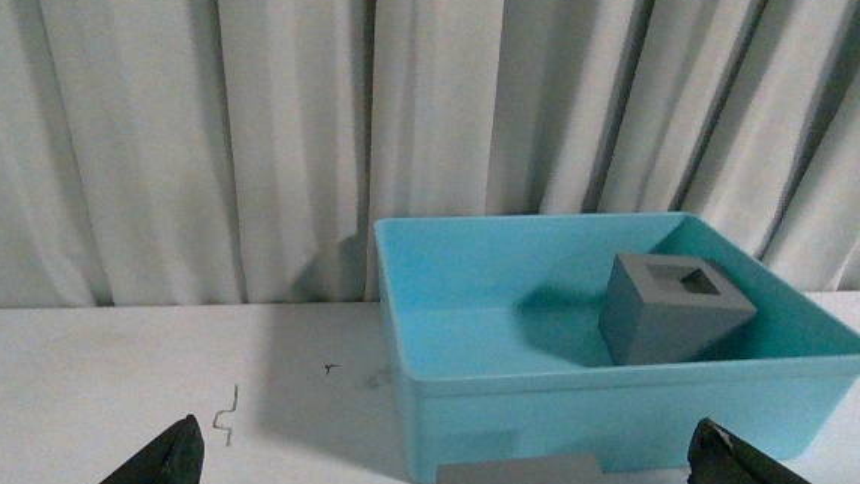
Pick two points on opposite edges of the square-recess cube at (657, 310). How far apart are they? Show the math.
Actual span ≈ 12.2 cm
Edges: (604, 308), (754, 314)
Span in pixels = √((754 - 604)² + (314 - 308)²) = 150 px
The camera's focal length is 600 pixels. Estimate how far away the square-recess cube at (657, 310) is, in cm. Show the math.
Depth = focal length × actual span / span in pixels = 600 × 12.2 / 150 = 48.8 cm
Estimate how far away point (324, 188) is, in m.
0.555
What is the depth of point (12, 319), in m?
0.609
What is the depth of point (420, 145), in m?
0.525
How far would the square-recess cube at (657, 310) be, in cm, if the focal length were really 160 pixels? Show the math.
Depth = focal length × actual span / span in pixels = 160 × 12.2 / 150 = 13.0 cm
